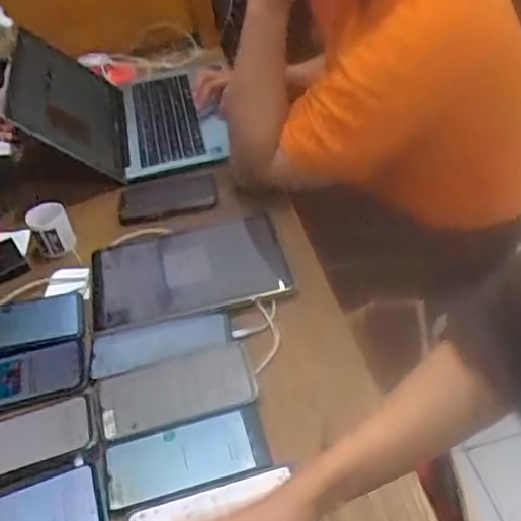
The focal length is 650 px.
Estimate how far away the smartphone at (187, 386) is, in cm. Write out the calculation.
Opposite edges: (100, 413), (251, 371)
Actual size parallel to the image plane ~ 17.0 cm
Size in pixels = sqrt((251 - 100)**2 + (413 - 371)**2) = 157 px
Depth = focal length * actual size / size in pixels = 650 * 17.0 / 157 = 70.4 cm
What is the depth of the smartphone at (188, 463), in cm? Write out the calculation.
Opposite edges: (107, 480), (264, 434)
Actual size parallel to the image plane ~ 16.2 cm
Size in pixels = sqrt((264 - 107)**2 + (480 - 434)**2) = 164 px
Depth = focal length * actual size / size in pixels = 650 * 16.2 / 164 = 64.2 cm
